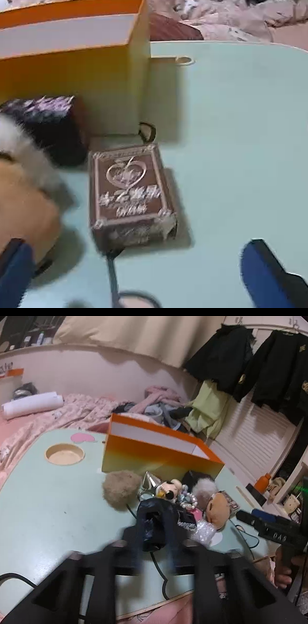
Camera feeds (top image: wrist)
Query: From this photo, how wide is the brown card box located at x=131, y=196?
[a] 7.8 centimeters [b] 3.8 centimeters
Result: [b]
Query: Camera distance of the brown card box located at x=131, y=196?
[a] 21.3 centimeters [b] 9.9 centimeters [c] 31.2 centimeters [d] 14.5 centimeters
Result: [d]
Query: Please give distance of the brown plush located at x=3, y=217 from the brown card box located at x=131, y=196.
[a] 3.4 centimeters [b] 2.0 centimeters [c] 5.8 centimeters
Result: [c]
